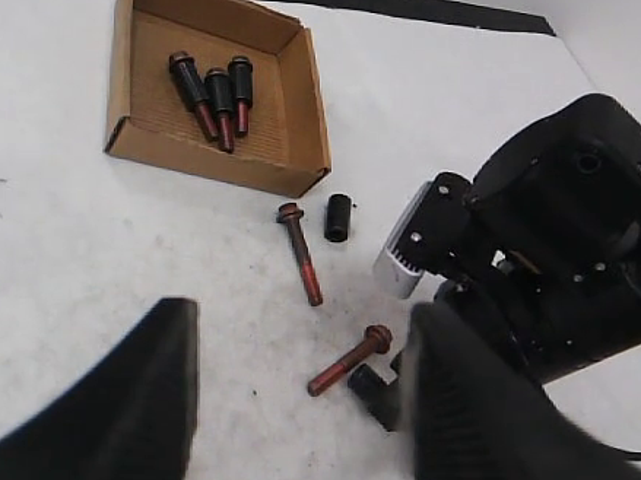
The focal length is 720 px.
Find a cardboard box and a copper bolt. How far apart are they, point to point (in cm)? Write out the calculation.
Cardboard box: at (168, 13), depth ~ 57.3 cm
Copper bolt: at (378, 336), depth ~ 48.0 cm
Gap across the image ~ 28.1 cm
Depth gap = 57.3 - 48.0 = 9.3 cm
Straight-line distance = sqrt(gap across the image**2 + depth gap**2) = sqrt(28.1**2 + 9.3**2) = 29.6 cm
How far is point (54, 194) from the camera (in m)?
0.44
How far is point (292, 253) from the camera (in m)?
0.50
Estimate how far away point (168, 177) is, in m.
0.49
